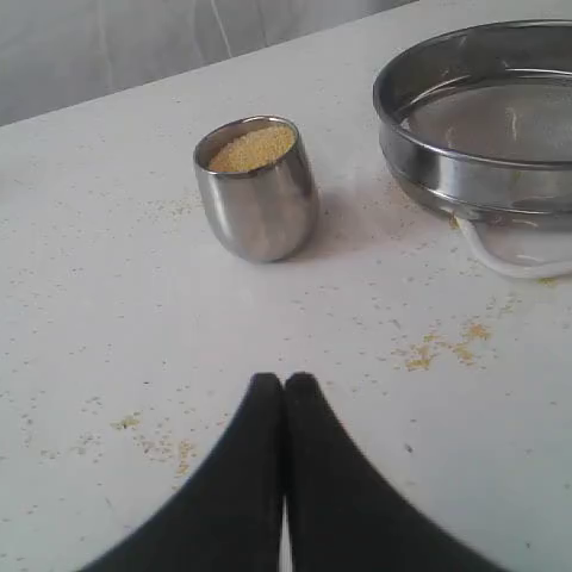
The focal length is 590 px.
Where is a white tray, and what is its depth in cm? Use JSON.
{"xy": [563, 249], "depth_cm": 33.9}
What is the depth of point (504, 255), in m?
0.345
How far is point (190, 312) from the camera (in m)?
0.364
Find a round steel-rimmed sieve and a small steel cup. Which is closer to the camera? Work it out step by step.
Round steel-rimmed sieve: at (521, 113), depth ≈ 45.1 cm
Small steel cup: at (259, 192), depth ≈ 33.4 cm
Comparison: 33.4 < 45.1
Closer to the camera: small steel cup
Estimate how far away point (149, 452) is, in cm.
29.2
